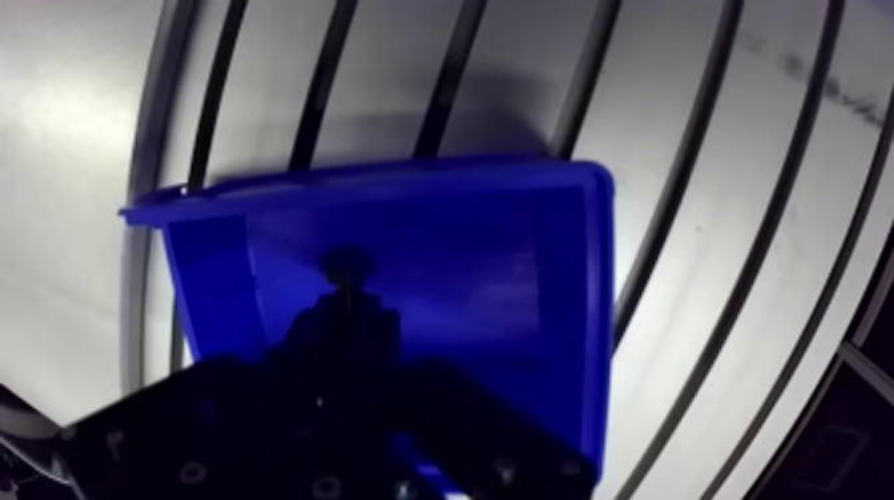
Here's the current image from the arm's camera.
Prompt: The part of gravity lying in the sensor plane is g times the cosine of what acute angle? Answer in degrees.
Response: Roughly 73 degrees.

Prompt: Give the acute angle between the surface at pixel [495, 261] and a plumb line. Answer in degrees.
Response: Roughly 87 degrees.

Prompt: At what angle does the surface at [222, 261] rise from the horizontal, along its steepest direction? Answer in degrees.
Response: Roughly 64 degrees.

